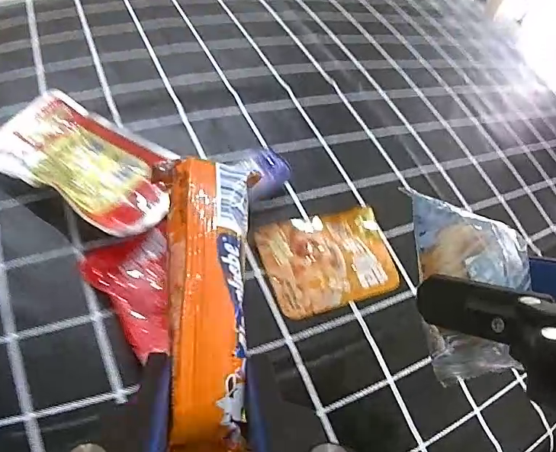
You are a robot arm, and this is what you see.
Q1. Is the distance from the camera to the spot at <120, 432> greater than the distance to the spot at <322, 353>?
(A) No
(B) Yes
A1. (A) No

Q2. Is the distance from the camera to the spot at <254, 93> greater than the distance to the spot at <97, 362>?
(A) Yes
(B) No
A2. (A) Yes

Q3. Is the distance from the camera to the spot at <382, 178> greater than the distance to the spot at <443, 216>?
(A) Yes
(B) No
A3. (A) Yes

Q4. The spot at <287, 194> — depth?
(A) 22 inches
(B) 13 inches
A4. (B) 13 inches

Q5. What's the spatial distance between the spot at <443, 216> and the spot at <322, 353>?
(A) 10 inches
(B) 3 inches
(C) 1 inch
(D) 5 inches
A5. (D) 5 inches

